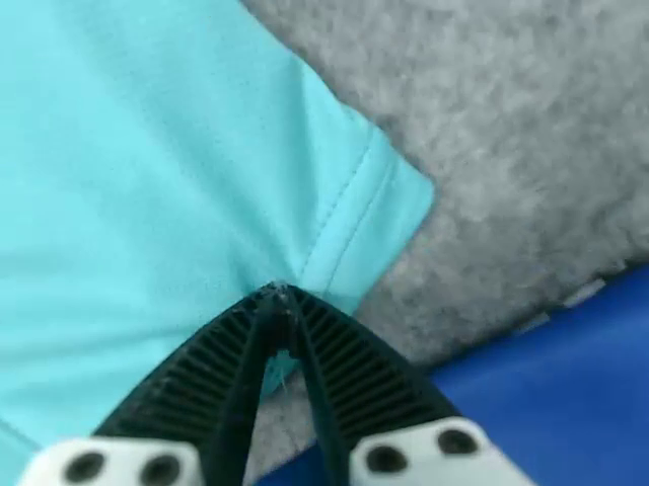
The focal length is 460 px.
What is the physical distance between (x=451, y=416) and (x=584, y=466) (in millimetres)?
52

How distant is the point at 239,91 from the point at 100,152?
0.114 ft

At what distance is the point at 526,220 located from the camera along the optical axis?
0.13m

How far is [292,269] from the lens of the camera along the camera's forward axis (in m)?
0.12

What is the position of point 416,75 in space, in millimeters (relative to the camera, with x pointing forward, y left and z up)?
(109, -23, 38)

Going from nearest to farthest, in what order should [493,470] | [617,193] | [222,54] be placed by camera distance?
[493,470]
[222,54]
[617,193]

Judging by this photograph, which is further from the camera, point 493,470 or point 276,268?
point 276,268

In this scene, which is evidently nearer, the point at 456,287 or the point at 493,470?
the point at 493,470

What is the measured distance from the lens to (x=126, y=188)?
0.11 m

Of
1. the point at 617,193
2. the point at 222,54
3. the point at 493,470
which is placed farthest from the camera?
the point at 617,193

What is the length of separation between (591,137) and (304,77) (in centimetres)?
7.6

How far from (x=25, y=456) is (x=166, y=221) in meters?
0.09

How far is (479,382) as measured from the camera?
11.1cm

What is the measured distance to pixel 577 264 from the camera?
132 mm

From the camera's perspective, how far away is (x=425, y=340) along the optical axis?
13.7cm

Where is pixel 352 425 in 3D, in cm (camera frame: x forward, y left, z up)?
(8.5, -0.6, -3.5)

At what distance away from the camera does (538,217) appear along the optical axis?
0.13 metres

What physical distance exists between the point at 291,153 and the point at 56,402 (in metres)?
0.09

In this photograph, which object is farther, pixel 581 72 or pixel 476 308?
pixel 476 308

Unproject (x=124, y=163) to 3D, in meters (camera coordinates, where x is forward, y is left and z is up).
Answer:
(0.107, 0.045, 0.017)

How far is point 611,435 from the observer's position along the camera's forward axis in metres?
0.11

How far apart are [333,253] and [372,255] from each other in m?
0.01

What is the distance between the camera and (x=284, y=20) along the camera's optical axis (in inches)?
4.04
